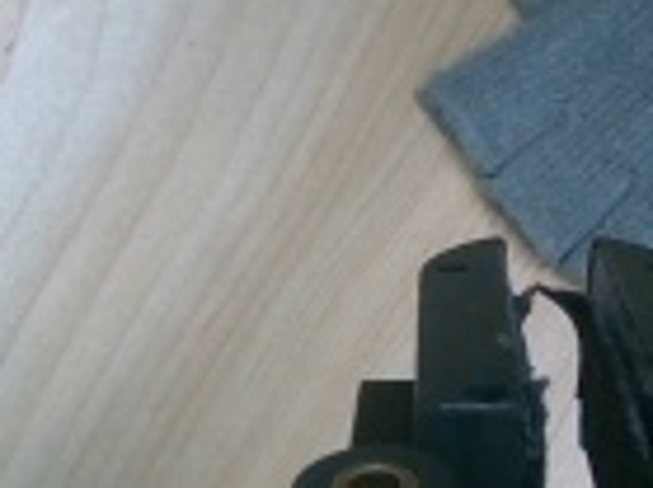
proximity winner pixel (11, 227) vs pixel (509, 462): Pixel (509, 462).
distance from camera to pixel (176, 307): 8 inches.
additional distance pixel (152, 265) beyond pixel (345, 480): 5 inches.
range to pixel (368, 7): 9 inches.
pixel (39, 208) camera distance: 9 inches.
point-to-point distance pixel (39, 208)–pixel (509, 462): 6 inches.
